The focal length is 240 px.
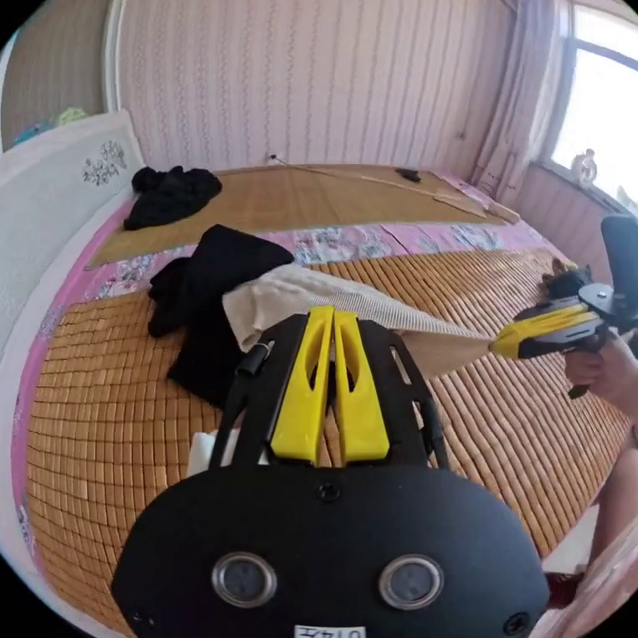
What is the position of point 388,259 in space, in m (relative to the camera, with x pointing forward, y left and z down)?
(0.633, -0.197, -0.169)

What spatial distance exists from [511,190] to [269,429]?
2155mm

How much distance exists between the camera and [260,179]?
1072 millimetres

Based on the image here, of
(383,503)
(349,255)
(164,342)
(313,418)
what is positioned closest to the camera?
(383,503)

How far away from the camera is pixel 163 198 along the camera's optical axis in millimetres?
807

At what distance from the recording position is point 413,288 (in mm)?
555

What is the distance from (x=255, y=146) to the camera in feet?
3.878

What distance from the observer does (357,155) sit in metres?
1.331

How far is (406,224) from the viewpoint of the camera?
0.787 metres

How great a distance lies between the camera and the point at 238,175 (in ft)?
3.709

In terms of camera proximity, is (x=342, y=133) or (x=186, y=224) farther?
(x=342, y=133)

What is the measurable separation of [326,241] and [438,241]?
393 mm

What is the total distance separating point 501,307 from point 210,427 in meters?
0.718

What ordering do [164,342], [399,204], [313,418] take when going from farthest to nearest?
[399,204]
[164,342]
[313,418]

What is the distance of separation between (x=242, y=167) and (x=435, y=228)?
3.895ft

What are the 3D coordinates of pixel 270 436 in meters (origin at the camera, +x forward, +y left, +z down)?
(0.066, 0.015, 0.035)

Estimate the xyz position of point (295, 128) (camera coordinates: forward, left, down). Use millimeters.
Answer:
(1142, 169, -1144)

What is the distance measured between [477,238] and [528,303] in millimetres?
365

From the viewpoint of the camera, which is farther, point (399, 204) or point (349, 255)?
point (399, 204)

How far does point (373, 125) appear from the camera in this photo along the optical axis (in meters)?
1.185

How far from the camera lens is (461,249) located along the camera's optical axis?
2.295ft

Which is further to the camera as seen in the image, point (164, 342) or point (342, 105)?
point (342, 105)

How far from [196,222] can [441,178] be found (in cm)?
151.7
